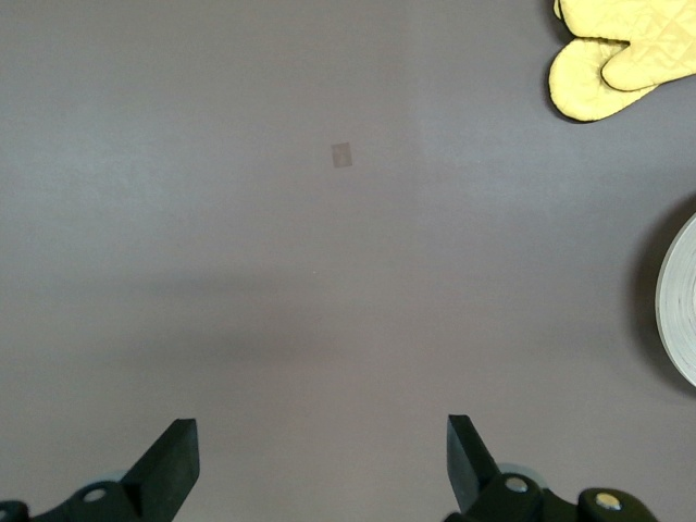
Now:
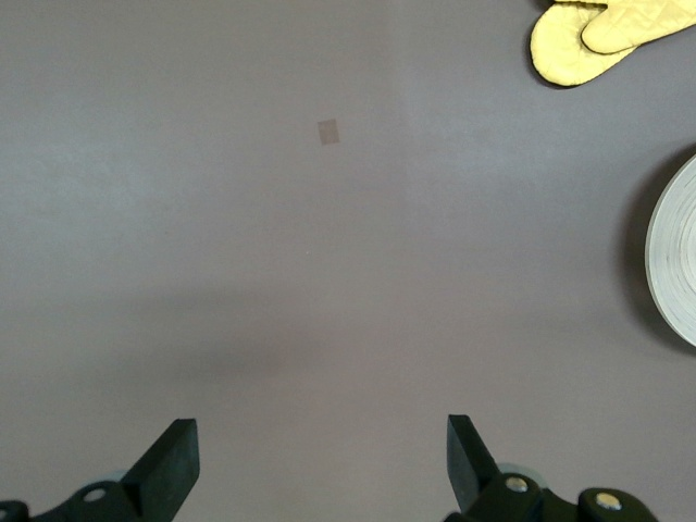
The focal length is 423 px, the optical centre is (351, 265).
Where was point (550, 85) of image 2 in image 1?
[567, 119]
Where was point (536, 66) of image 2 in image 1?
[554, 100]
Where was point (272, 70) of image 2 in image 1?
[289, 92]
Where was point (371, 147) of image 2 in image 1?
[383, 172]
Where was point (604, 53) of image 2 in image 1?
[623, 90]
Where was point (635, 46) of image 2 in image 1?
[656, 84]
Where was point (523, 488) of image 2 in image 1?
on the gripper
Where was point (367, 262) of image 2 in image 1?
[372, 286]
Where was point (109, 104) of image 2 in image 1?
[130, 119]
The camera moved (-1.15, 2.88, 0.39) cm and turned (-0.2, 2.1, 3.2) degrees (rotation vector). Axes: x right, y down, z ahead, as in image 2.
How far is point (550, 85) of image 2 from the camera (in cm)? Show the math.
Match in image 1: (567, 119)
Lens distortion: small
Without the rotation = (567, 119) rotated by (0.2, -2.1, -3.2) degrees = (540, 109)
Disparity in y = 109 - 85 = 24 px
Pixels from centre = 109 - 265 = -156 px
Depth = (focal length × move down - pixels from centre × move ahead) / disparity = (423 × 2.88 - (-156) × 0.39) / 24 = (1218.24 - (-60.84)) / 24 = 1279.08 / 24 = 53.3 cm
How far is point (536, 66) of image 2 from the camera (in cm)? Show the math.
Match in image 1: (554, 100)
Lens distortion: small
Without the rotation = (554, 100) rotated by (0.2, -2.1, -3.2) degrees = (526, 91)
Disparity in y = 91 - 66 = 25 px
Pixels from centre = 91 - 265 = -174 px
Depth = (focal length × move down - pixels from centre × move ahead) / disparity = (423 × 2.88 - (-174) × 0.39) / 25 = (1218.24 - (-67.86)) / 25 = 1286.1 / 25 = 51.4 cm
